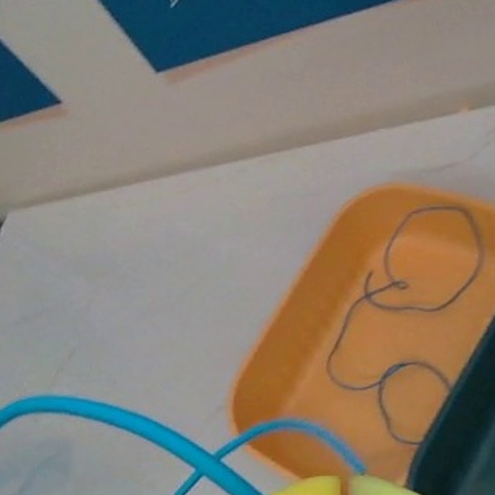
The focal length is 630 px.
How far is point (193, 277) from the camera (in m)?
0.640
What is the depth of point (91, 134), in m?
0.705
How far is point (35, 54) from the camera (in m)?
0.613
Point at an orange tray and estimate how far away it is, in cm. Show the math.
Position in the image: (293, 344)
Opposite edges: (322, 424), (449, 191)
Span in pixels = √((449 - 322)² + (424 - 191)²) = 265 px
Real span ≈ 20.8 cm
Distance from the camera = focal length · real span / span in pixels = 630 · 20.8 / 265 = 49.4 cm
